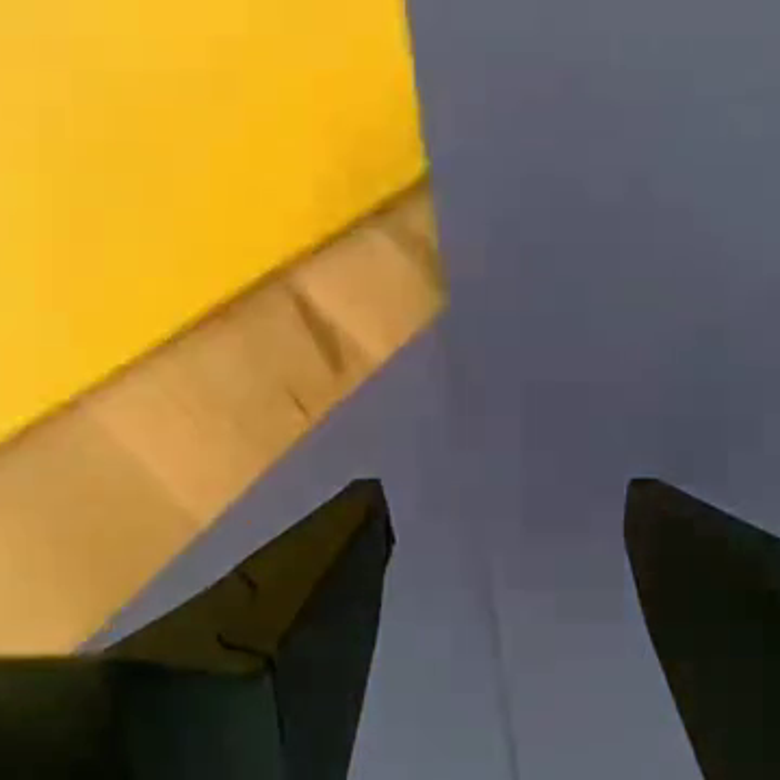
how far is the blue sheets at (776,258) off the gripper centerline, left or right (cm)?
right: 4.2 cm

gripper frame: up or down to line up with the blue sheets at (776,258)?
up

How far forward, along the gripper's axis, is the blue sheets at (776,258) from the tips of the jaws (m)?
about 0.016 m

